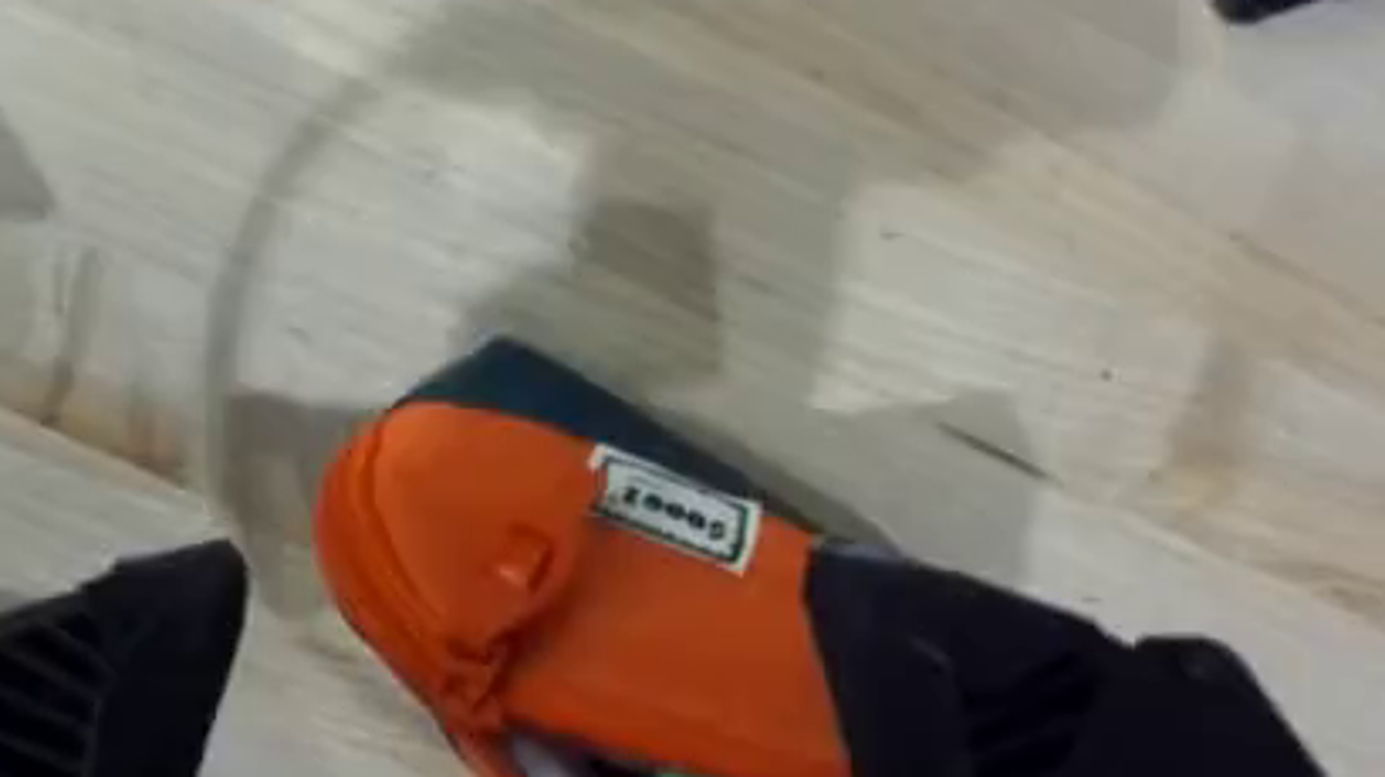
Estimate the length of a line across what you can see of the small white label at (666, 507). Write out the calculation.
Actual size ≈ 3.4 cm
Edges: (603, 483), (755, 541)
Apparent size = √((755 − 603)² + (541 − 483)²) = 163 px
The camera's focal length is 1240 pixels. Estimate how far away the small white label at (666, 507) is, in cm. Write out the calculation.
Distance from the camera = focal length × actual size ÷ apparent size = 1240 × 3.4 ÷ 163 = 25.9 cm
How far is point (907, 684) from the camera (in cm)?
13.1
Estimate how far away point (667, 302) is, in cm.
28.6
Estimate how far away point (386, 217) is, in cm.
28.4
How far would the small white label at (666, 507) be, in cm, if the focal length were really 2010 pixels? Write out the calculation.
Distance from the camera = focal length × actual size ÷ apparent size = 2010 × 3.4 ÷ 163 = 41.9 cm
